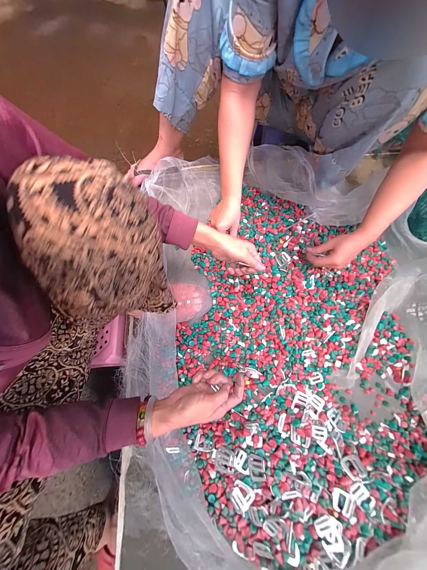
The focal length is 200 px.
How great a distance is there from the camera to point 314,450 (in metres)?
0.405

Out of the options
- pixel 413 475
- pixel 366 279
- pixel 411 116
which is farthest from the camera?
pixel 366 279

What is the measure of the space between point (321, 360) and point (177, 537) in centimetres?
42.9

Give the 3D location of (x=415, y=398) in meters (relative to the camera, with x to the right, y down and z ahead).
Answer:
(0.469, 0.263, 0.457)

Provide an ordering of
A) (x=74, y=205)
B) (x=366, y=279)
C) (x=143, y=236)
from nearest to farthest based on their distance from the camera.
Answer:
(x=74, y=205), (x=143, y=236), (x=366, y=279)

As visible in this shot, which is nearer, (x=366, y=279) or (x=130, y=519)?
(x=130, y=519)

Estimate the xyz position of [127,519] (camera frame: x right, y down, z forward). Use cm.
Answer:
(-18.0, 49.1, 41.3)

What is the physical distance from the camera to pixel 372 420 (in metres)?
0.452

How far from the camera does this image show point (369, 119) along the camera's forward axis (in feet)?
1.167

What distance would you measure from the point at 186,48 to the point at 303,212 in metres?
0.472

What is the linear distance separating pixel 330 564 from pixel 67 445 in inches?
19.75

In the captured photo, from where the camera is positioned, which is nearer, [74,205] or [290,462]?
[74,205]

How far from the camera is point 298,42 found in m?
0.313

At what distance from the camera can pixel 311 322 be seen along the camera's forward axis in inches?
19.70

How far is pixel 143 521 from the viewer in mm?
393

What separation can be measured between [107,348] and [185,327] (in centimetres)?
20.7

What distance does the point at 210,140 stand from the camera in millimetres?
923

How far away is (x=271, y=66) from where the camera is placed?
365mm

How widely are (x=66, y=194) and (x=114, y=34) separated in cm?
210.2

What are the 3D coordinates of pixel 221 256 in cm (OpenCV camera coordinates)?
(1.8, -6.1, 42.3)

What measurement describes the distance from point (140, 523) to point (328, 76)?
910mm

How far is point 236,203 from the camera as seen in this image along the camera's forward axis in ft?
1.537

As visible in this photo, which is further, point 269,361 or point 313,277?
point 313,277
